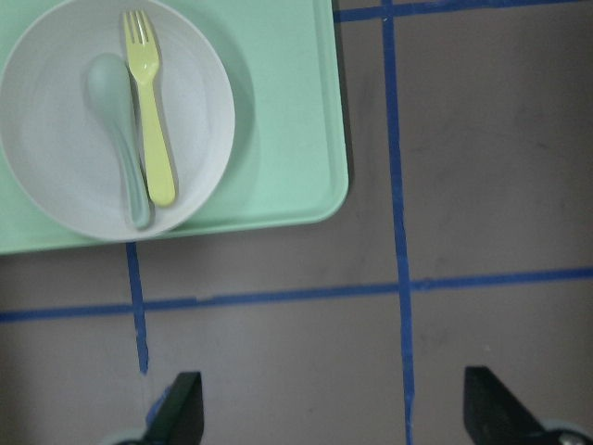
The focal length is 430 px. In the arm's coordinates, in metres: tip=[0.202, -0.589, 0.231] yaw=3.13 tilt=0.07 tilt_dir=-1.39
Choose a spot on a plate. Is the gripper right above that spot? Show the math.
Plate: at (60, 155)
Spot straight below the gripper: (317, 279)
Gap right in the image ≈ -0.225 m
Gap up in the image ≈ 0.116 m
Image right, in the arm's axes = (cos(yaw), sin(yaw)) = (cos(3.13), sin(3.13)) = (-1.000, 0.012)
Image up, in the arm's axes = (-sin(yaw), cos(yaw)) = (-0.012, -1.000)
Move = gap right × image right + gap up × image up = -0.225 × (-1.000, 0.012) + 0.116 × (-0.012, -1.000) = (0.224, -0.119) m
Goal = tip + move = (0.202, -0.589) + (0.224, -0.119) = (0.426, -0.708) m
Length of the move = √(0.224² + (-0.119)²) = 0.254 m
Lined up (within 0.02 m)? 0.254 ≥ 0.02, so no
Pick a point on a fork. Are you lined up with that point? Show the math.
Fork: at (143, 57)
Spot straight below the gripper: (317, 279)
Gap right in the image ≈ -0.144 m
Gap up in the image ≈ 0.195 m
Image right, in the arm's axes = (cos(yaw), sin(yaw)) = (cos(3.13), sin(3.13)) = (-1.000, 0.012)
Image up, in the arm's axes = (-sin(yaw), cos(yaw)) = (-0.012, -1.000)
Move = gap right × image right + gap up × image up = -0.144 × (-1.000, 0.012) + 0.195 × (-0.012, -1.000) = (0.142, -0.197) m
Goal = tip + move = (0.202, -0.589) + (0.142, -0.197) = (0.344, -0.786) m
Length of the move = √(0.142² + (-0.197)²) = 0.243 m
Lined up (within 0.02 m)? 0.243 ≥ 0.02, so no
